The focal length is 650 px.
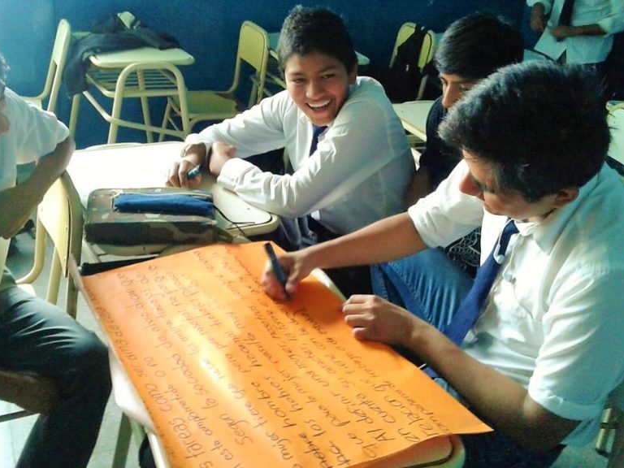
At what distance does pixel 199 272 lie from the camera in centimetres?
114

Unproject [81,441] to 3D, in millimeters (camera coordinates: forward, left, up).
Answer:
(1242, 446, -403)

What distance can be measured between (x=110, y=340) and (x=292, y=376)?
0.27m

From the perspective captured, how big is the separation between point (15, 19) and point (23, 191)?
2.41m

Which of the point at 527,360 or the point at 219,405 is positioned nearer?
the point at 219,405

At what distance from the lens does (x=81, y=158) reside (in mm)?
1583

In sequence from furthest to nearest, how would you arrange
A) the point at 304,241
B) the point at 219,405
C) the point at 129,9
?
the point at 129,9
the point at 304,241
the point at 219,405

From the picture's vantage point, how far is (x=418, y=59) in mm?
3860

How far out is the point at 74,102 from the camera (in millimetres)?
3336

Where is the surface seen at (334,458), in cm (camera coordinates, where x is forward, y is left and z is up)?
(78, -3, -27)

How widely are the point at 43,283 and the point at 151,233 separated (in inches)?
56.2

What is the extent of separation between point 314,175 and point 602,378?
815 millimetres

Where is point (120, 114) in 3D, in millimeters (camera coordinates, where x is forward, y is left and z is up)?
(3764, 1120, 697)

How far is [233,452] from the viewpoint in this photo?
77 cm

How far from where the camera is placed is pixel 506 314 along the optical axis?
1.11 meters

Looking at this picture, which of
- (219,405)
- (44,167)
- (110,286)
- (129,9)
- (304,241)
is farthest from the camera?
(129,9)

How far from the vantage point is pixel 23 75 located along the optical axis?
3.41 metres

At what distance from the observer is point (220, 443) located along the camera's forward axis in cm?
78

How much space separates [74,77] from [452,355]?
270cm

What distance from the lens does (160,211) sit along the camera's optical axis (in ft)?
4.18

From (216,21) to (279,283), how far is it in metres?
3.00

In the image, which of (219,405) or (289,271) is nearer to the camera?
(219,405)

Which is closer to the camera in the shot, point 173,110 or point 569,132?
point 569,132
